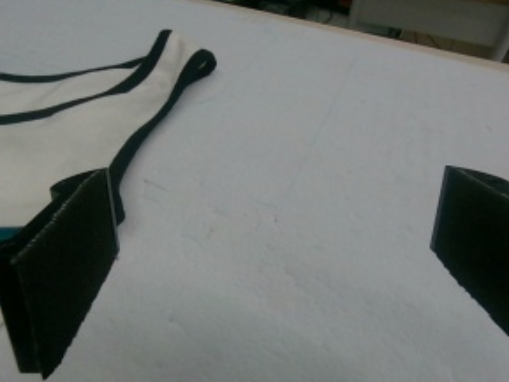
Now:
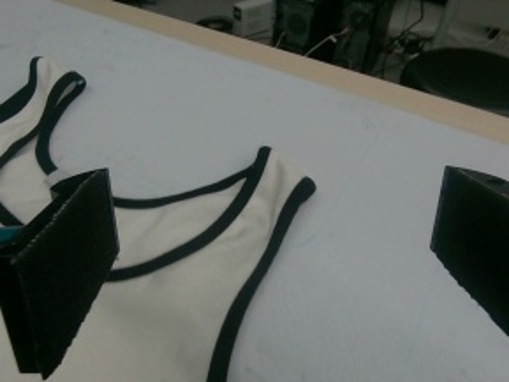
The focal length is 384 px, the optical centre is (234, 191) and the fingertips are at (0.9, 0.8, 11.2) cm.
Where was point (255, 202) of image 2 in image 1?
[157, 73]
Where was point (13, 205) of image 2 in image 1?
out of view
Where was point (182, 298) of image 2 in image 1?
[79, 130]
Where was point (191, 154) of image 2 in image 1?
[92, 46]
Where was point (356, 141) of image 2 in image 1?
[257, 39]
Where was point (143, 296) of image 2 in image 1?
[37, 131]
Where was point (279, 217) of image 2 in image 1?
[179, 79]
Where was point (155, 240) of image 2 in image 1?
[53, 99]
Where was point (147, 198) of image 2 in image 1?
[44, 75]
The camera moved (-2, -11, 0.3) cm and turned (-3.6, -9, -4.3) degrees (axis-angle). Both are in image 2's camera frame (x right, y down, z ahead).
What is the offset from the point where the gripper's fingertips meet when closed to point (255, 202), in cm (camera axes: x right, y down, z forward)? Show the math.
Match in image 1: (157, 73)
Lens distortion: small
Without the rotation = (157, 73) rotated by (3.6, 9, 4.3) degrees = (227, 45)
Shift in y = 45 - 202 = -157 px
Pixels from centre = 45 - 191 = -146 px
Depth = (focal length · move down - pixels from centre · move ahead) / shift = (384 · (-11) - (-146) · 0.3) / (-157) = (-4224 - (-43.8)) / (-157) = -4180.2 / (-157) = 26.6 cm
Right of the camera = (x - centre x) · depth / focal length = (255 - 234) · 26.6 / 384 = 1.5 cm
Down from the camera = (y - centre y) · depth / focal length = (202 - 191) · 26.6 / 384 = 0.8 cm
Offset = (right, down, depth) - fingertips = (1.5, 0.8, 26.6) - (0.9, 0.8, 11.2) = (0.6, 0.0, 15.4) cm
Between the fingers? no
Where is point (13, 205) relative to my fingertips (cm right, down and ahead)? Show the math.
Match in image 1: out of view, so can't triangulate
Depth ≈ 25.6 cm
Right of the camera ≈ -14.9 cm
Down from the camera ≈ 0.9 cm
Offset = (right, down, depth) - fingertips = (-14.9, 0.9, 25.6) - (0.9, 0.8, 11.2) = (-15.8, 0.1, 14.4) cm
Between the fingers? no
